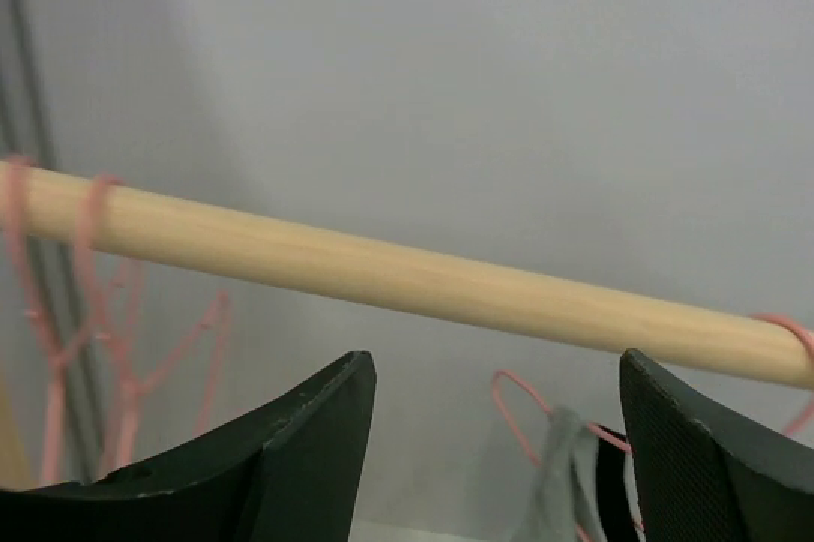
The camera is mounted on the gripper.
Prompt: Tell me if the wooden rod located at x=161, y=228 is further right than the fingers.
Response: no

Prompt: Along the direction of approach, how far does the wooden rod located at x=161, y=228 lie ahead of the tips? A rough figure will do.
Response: approx. 3 in

